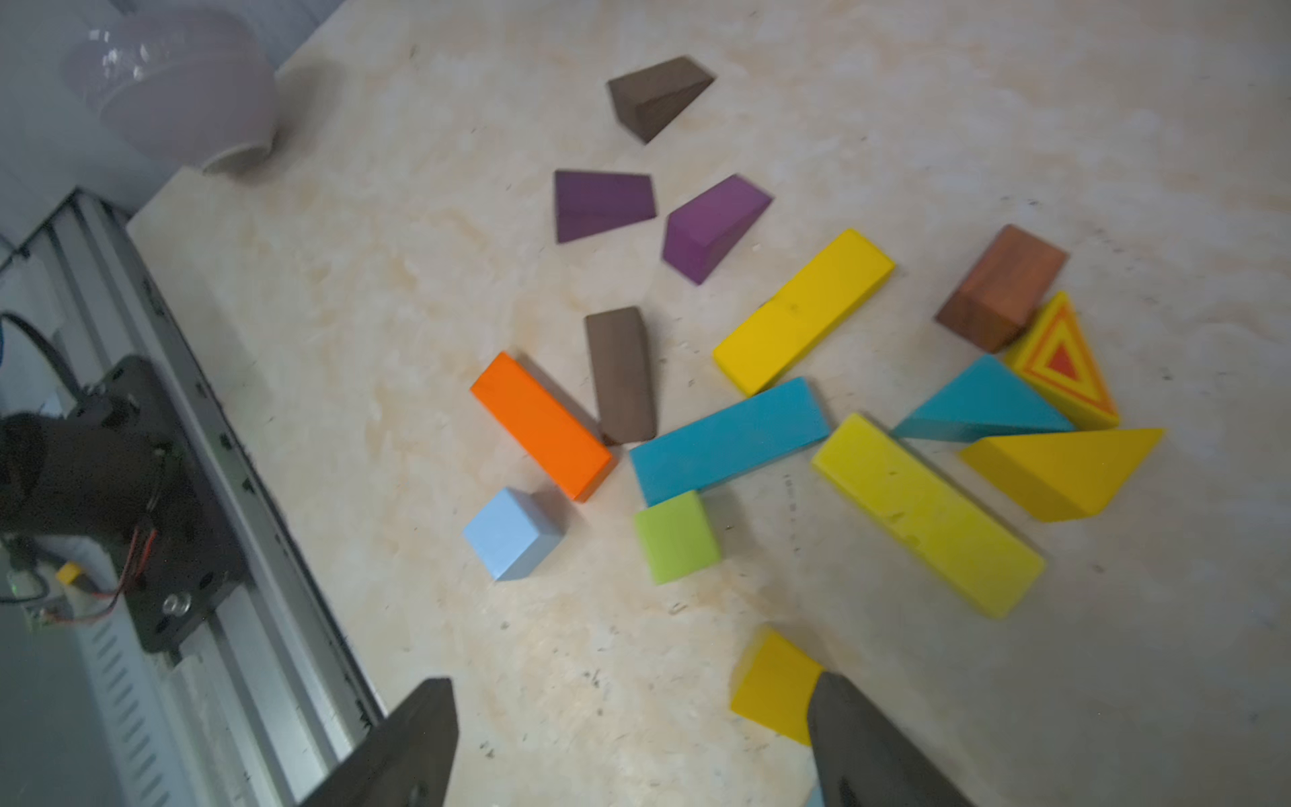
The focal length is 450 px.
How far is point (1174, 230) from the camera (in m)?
0.201
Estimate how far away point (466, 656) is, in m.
0.230
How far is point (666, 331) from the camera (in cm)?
24.9
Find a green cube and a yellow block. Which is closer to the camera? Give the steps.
Green cube: at (676, 536), depth ≈ 19.0 cm
Yellow block: at (775, 688), depth ≈ 16.4 cm
Comparison: 16.4 < 19.0
Answer: yellow block
